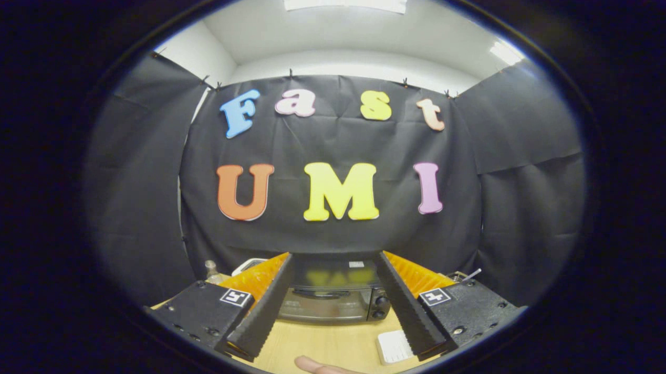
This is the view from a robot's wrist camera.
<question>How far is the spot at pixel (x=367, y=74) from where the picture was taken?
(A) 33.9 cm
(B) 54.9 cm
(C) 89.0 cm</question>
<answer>C</answer>
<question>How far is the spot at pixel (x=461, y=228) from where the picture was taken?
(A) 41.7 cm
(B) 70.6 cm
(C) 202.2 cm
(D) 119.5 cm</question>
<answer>B</answer>
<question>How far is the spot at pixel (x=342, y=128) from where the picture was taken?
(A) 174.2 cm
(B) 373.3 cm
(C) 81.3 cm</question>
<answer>C</answer>
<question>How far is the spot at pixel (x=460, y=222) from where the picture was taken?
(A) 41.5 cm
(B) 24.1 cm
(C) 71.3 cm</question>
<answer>C</answer>
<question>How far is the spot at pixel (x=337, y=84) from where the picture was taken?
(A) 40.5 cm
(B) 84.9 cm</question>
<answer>B</answer>
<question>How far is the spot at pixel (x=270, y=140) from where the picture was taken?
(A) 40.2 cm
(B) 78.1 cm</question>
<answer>B</answer>
